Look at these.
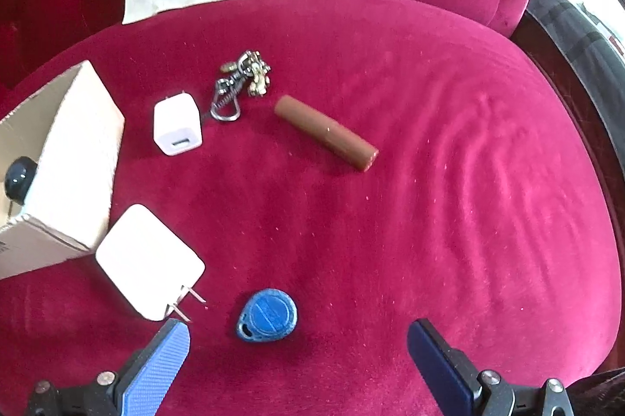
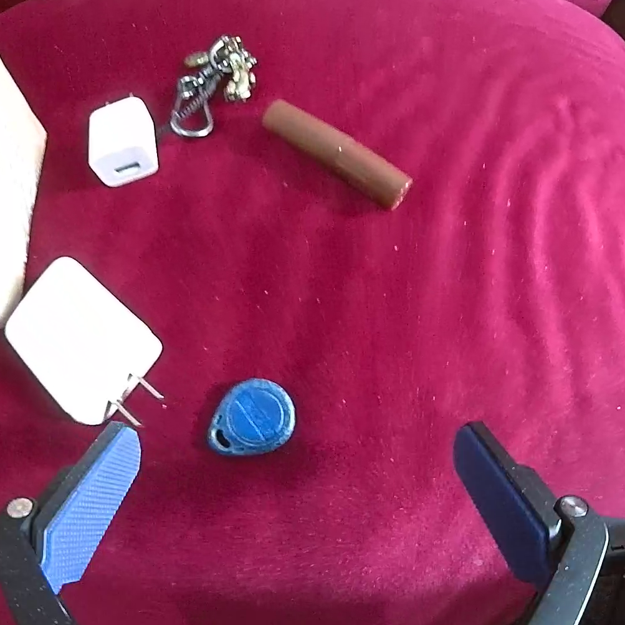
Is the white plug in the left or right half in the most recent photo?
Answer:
left
